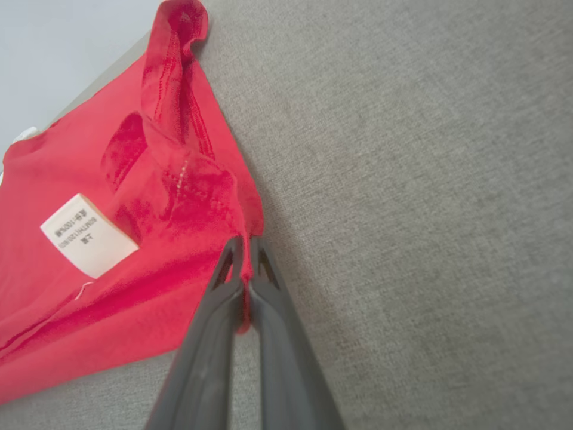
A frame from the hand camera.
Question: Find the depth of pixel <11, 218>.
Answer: 20.4 cm

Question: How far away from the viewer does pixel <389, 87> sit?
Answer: 11.5 cm

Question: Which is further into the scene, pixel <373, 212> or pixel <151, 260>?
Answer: pixel <151, 260>

